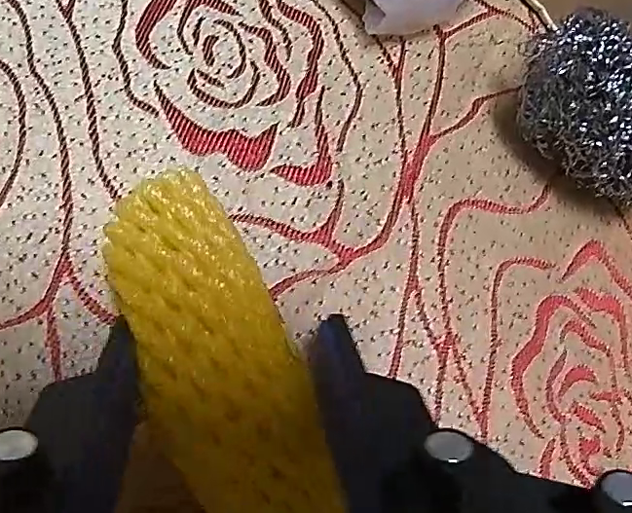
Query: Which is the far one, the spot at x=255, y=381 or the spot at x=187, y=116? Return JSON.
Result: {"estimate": "spot at x=187, y=116"}
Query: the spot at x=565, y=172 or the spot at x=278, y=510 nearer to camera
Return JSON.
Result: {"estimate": "spot at x=278, y=510"}
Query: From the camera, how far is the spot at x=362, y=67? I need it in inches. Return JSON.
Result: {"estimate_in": 6.4}
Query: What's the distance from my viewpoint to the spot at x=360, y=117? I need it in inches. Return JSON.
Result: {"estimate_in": 6.2}
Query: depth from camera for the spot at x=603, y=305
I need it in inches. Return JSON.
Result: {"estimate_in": 6.4}
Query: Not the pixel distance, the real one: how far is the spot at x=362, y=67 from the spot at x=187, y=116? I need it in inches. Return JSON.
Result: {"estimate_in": 2.1}
